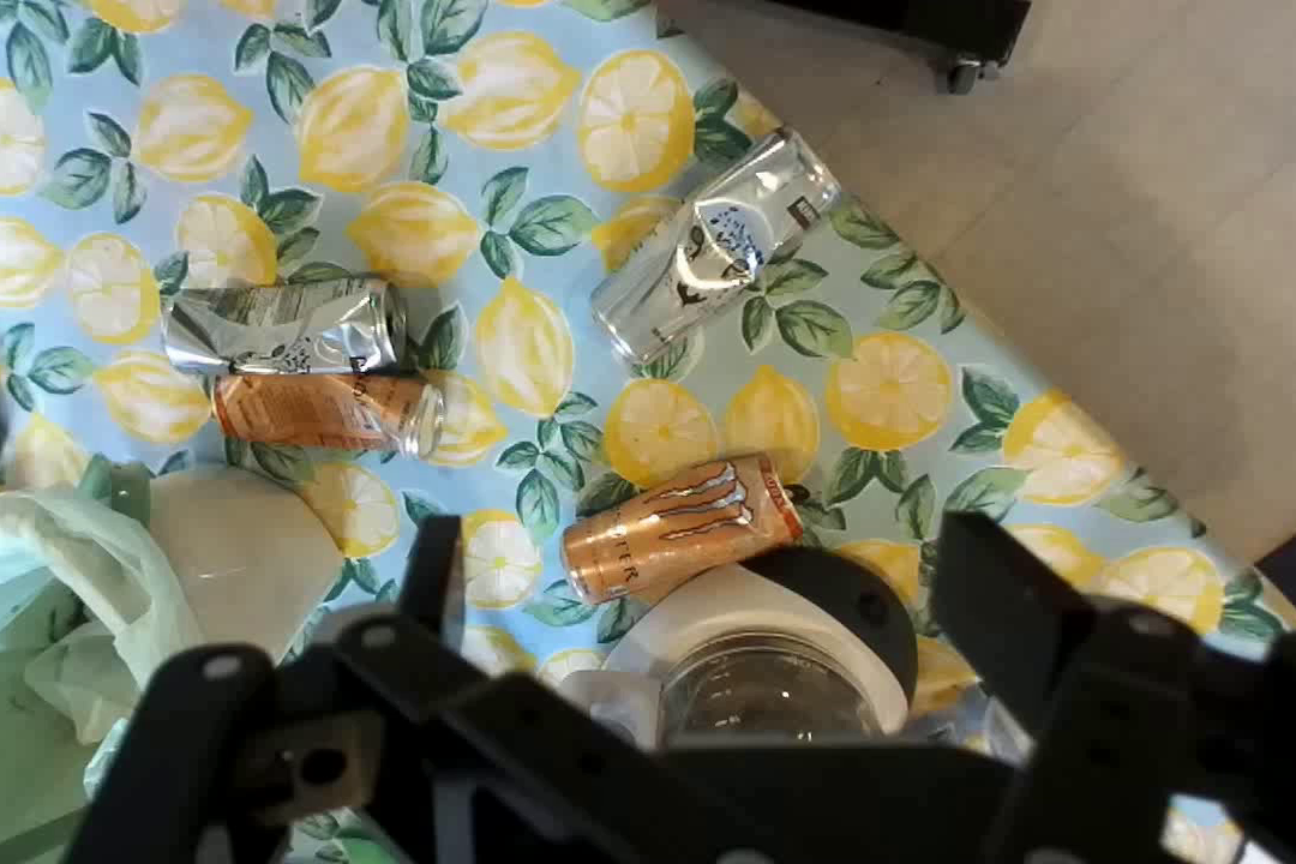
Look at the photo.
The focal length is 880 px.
(1) Which way would a fan aimed from the silver can at (713, 245) at the orange can at (324, 412) push the air, left or right as seen by the camera?
Solution: left
(2) Which side edge of the image does the orange can at (324, 412) fail to be nearer to than the silver can at (713, 245), right or left?
Solution: right
